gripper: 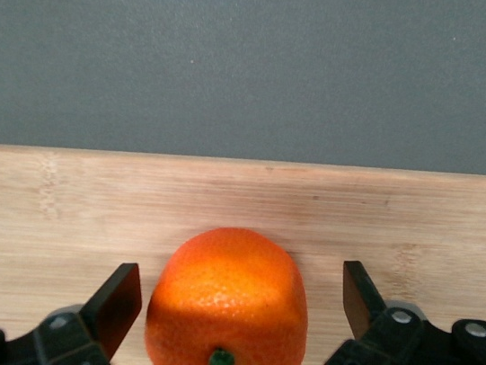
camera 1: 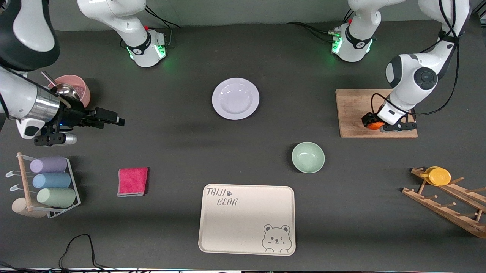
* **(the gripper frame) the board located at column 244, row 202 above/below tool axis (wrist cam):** Up 3.6 centimetres
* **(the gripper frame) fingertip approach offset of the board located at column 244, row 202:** 1.7 centimetres
